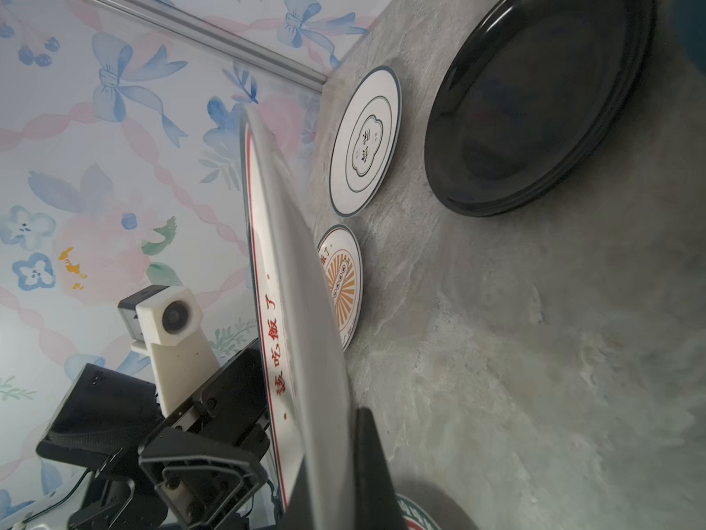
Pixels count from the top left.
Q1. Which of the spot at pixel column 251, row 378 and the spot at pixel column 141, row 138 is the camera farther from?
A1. The spot at pixel column 141, row 138.

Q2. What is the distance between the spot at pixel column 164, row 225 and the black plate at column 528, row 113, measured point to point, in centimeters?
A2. Around 62.6 cm.

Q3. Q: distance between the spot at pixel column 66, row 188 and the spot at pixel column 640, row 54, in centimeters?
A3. Around 74.2 cm.

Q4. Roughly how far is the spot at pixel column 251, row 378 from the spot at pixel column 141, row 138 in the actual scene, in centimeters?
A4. Around 55.5 cm.

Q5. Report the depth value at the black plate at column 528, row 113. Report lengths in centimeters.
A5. Around 20.8 cm.

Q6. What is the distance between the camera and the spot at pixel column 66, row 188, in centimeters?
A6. Around 50.3 cm.

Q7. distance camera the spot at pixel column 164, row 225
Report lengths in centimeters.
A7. Around 58.1 cm.

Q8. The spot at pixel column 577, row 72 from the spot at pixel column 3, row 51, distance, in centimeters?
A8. Around 78.9 cm.

